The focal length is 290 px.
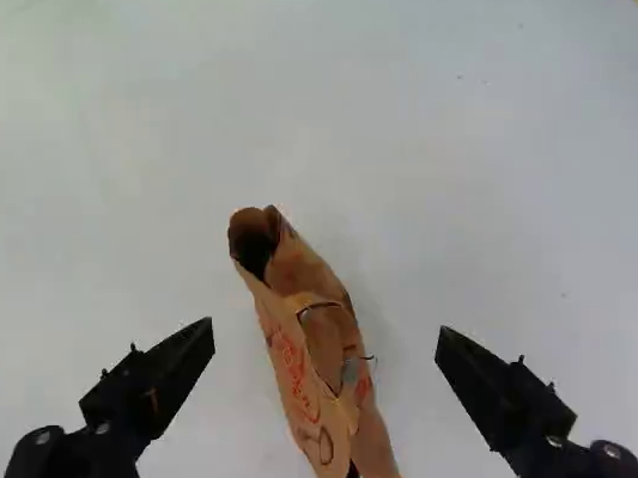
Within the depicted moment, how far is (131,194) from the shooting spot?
72.3 centimetres

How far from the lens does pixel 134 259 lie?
2.198 ft

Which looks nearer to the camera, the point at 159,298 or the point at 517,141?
the point at 159,298

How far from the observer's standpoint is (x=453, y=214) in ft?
2.313

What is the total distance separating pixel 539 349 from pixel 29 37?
1.647 meters

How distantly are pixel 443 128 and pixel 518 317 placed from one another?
51.3 cm

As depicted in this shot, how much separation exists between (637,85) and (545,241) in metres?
0.633

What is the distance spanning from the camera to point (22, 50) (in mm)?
872

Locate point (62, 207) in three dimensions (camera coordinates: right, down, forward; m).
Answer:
(-0.634, -0.078, 0.712)

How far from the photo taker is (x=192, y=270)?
66.2cm

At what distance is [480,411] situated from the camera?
0.123 m

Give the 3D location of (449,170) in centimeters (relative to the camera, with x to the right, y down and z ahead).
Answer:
(33.5, -17.5, 74.3)

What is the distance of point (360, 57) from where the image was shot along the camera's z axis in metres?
0.854

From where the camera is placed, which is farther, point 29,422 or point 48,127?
point 48,127

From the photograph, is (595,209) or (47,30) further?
(47,30)

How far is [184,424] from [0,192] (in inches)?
29.64

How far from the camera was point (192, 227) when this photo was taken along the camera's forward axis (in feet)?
2.282

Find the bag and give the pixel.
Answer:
(297, 368)
